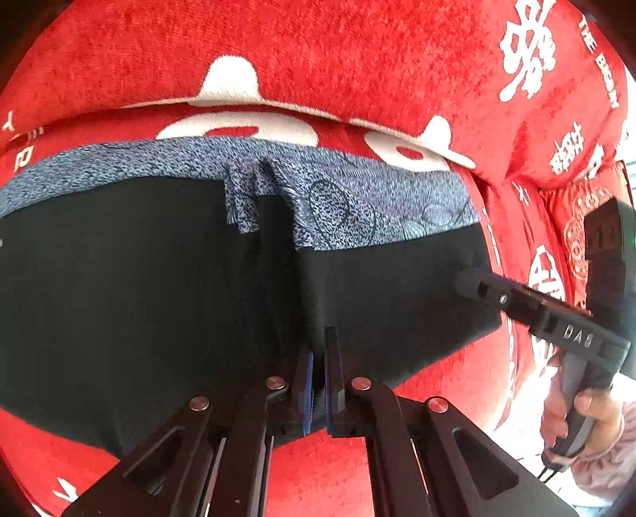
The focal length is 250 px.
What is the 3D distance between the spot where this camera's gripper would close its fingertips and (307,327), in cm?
1.5

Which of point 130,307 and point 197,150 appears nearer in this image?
point 130,307

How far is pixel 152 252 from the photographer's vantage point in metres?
0.111

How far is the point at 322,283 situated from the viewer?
131 millimetres

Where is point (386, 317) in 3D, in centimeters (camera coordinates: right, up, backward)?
(4.0, -2.9, -14.3)

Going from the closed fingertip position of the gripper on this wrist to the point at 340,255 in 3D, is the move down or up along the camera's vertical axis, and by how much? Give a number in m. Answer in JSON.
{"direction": "up", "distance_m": 0.043}

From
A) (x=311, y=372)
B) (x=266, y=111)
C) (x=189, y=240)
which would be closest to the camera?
(x=311, y=372)

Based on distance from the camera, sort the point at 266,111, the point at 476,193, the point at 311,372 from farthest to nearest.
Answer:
the point at 476,193
the point at 266,111
the point at 311,372

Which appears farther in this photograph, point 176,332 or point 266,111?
point 266,111

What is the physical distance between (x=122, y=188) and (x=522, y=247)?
582mm

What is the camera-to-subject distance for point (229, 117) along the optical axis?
174 millimetres

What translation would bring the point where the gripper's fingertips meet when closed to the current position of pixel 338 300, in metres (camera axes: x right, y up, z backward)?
(0.010, 0.018, -0.003)

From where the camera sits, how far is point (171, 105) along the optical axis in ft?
0.501

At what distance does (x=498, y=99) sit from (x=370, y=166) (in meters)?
0.218

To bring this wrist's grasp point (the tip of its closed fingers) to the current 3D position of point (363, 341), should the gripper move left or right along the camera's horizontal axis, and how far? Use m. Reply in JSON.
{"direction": "right", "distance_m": 0.025}

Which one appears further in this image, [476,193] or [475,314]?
[476,193]

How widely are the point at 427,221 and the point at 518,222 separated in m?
0.393

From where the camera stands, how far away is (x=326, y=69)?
137mm

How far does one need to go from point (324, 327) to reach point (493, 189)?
45.2 centimetres

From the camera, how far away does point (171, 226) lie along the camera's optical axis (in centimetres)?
11.8

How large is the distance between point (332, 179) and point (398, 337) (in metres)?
0.103

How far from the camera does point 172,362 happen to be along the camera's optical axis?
0.334 feet

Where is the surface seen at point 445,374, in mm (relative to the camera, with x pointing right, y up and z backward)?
(122, -102, -203)

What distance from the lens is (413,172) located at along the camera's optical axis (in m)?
0.193

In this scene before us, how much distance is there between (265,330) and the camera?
121 mm

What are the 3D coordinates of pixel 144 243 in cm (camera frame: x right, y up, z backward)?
(-9.6, 1.5, -11.0)

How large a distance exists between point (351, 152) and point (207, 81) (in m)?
0.146
